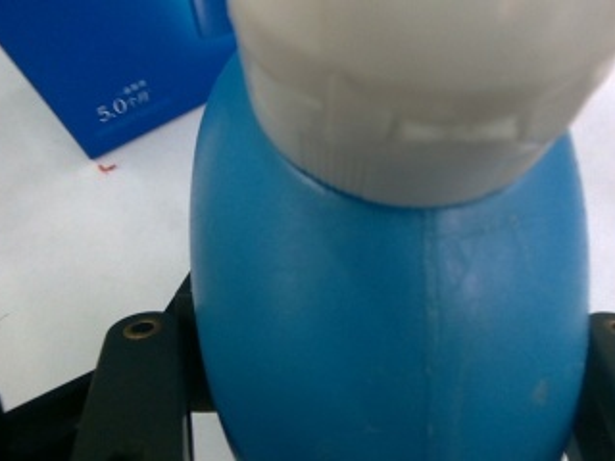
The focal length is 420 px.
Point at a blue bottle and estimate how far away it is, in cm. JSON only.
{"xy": [393, 312], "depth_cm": 5.8}
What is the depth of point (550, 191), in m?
0.066
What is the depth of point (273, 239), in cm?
6.2
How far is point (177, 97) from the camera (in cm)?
26.5
